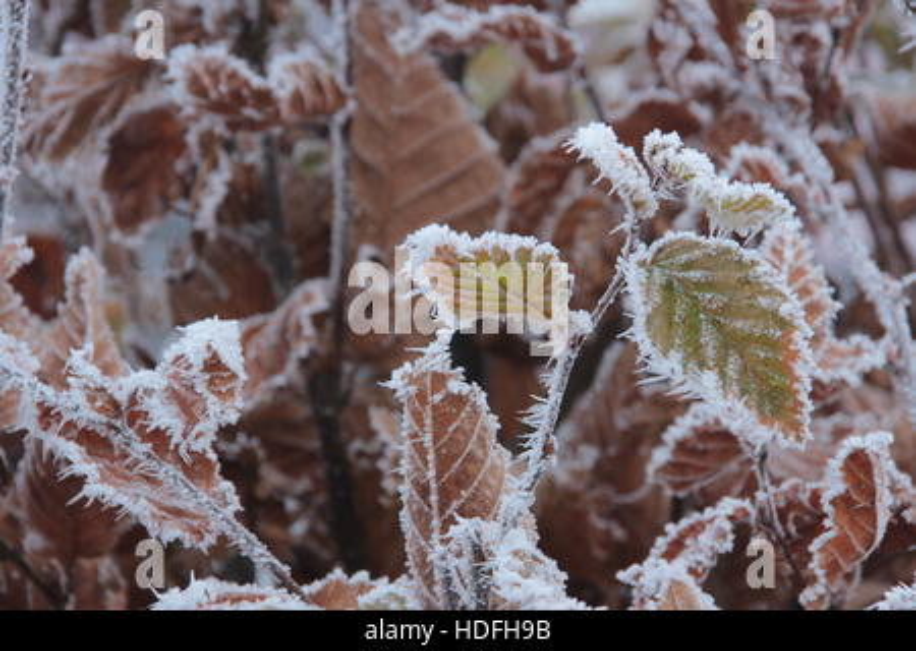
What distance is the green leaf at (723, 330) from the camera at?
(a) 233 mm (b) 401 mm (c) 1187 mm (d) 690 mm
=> b
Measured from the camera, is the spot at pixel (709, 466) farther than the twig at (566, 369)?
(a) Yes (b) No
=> a
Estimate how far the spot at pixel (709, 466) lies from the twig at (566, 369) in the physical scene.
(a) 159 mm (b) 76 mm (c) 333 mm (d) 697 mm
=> a
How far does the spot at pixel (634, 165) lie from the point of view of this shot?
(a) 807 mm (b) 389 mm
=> b
